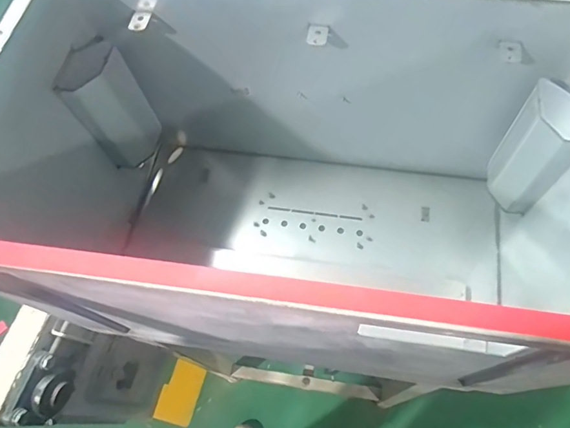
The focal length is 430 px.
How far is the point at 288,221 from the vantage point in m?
0.630

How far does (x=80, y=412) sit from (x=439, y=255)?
1.984 feet

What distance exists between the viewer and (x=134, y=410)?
0.830 m

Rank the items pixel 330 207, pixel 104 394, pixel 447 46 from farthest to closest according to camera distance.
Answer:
1. pixel 104 394
2. pixel 330 207
3. pixel 447 46

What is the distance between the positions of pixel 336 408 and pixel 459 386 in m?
0.747

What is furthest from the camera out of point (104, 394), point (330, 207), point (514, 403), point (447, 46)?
point (514, 403)

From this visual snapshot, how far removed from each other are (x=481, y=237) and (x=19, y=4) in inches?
23.07

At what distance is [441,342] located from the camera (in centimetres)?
33.9

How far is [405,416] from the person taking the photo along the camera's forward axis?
1.140m

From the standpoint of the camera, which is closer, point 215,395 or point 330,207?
point 330,207

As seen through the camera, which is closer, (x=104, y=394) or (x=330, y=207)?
(x=330, y=207)

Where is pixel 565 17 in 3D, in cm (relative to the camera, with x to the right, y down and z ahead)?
(25.4, -17.6, 37.9)

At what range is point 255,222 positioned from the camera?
2.062 feet

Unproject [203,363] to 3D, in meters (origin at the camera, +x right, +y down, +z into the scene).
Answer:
(-0.201, 0.374, 1.071)

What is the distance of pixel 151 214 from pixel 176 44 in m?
0.252

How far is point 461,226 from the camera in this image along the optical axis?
596 mm

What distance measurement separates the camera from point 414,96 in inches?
20.42

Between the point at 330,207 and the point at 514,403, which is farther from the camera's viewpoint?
the point at 514,403

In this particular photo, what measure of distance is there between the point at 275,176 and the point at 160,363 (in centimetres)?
49.3

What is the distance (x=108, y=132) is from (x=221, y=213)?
0.187 m

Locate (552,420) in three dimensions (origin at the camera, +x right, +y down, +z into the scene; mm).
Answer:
(724, 558, 1087)

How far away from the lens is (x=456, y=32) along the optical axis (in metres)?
0.422

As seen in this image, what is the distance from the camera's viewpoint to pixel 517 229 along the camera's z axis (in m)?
0.531
